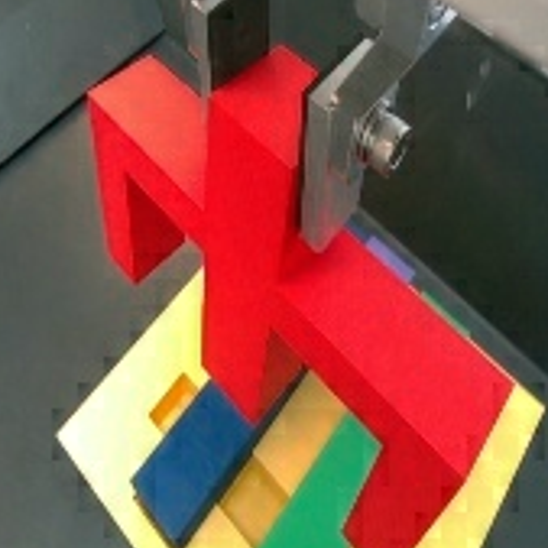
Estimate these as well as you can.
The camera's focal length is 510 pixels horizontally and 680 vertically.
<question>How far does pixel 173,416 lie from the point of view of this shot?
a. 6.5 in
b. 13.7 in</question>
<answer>b</answer>
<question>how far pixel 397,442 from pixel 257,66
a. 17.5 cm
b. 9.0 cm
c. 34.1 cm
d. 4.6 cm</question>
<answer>b</answer>
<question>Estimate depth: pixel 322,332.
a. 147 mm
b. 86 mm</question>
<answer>a</answer>
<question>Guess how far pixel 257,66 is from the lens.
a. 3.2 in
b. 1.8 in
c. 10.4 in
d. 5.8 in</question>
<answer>d</answer>
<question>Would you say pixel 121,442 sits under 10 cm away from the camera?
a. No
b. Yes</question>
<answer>a</answer>
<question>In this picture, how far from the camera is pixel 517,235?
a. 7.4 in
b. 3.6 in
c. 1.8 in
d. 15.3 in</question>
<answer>d</answer>
